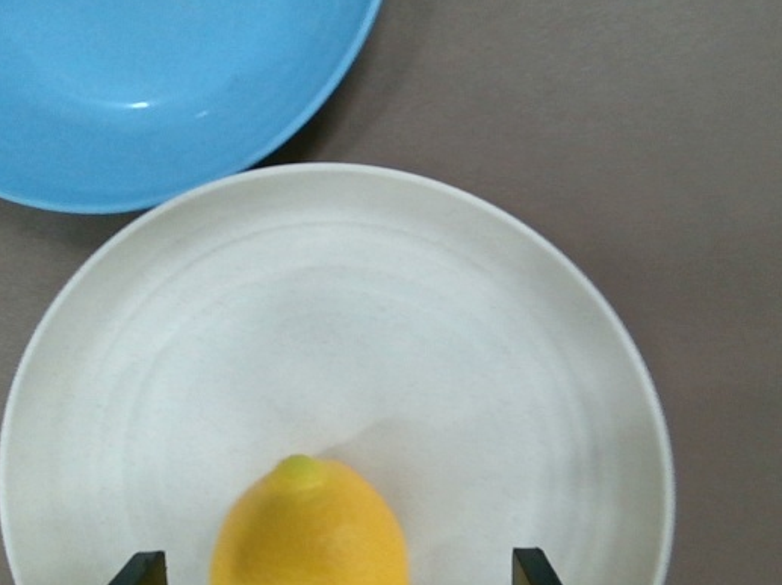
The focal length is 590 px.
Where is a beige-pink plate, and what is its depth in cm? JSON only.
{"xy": [496, 360], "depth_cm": 20.6}
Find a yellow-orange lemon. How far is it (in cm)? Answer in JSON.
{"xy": [312, 579], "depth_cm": 17.2}
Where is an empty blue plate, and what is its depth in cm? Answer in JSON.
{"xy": [118, 73], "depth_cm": 21.3}
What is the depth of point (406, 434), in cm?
21.5
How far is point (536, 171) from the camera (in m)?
0.211
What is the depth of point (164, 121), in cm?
21.1
